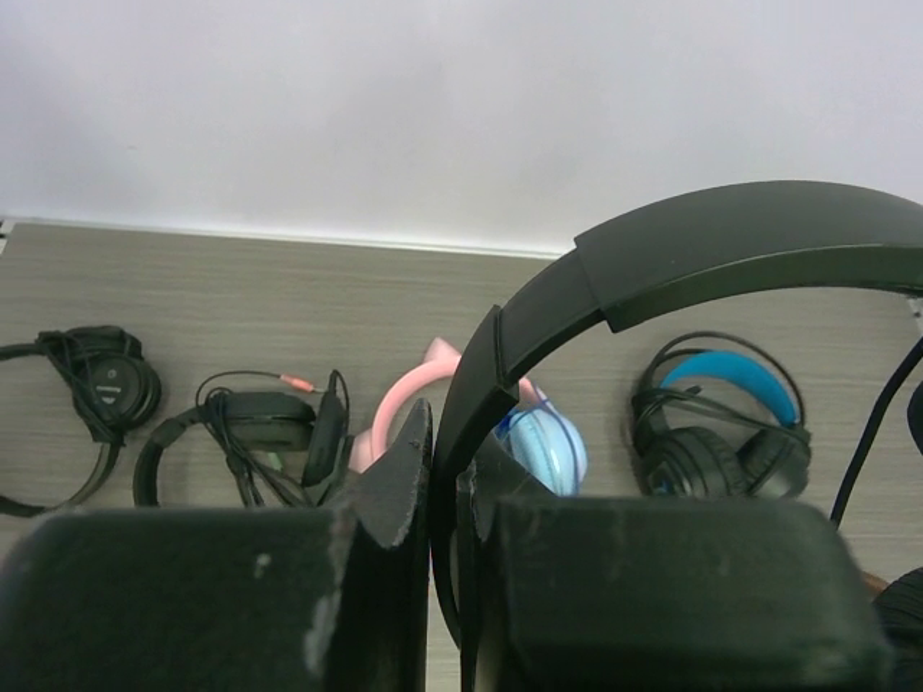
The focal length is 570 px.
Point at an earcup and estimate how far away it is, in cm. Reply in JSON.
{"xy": [690, 462], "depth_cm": 50.5}
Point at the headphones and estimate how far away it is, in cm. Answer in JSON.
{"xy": [107, 375], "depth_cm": 50.4}
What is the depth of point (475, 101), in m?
0.51
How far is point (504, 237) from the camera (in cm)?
68.5
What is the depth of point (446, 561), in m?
0.11
